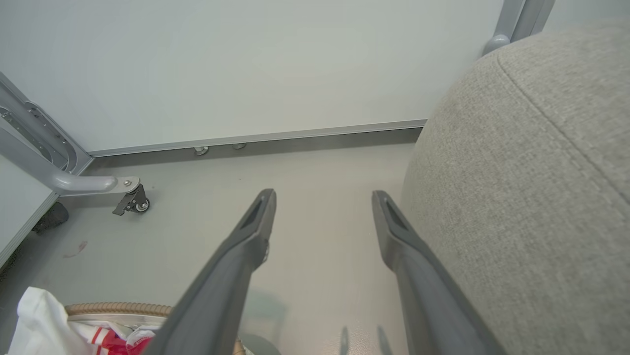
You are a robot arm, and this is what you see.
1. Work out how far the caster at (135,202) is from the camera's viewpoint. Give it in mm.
The camera is 526 mm from the caster at (135,202).
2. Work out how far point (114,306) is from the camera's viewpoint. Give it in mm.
The camera is 265 mm from point (114,306).
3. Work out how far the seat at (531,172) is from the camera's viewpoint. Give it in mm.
The camera is 114 mm from the seat at (531,172).
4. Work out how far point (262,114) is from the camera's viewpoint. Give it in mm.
The camera is 523 mm from point (262,114).
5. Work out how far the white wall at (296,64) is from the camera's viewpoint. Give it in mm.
The camera is 441 mm from the white wall at (296,64).
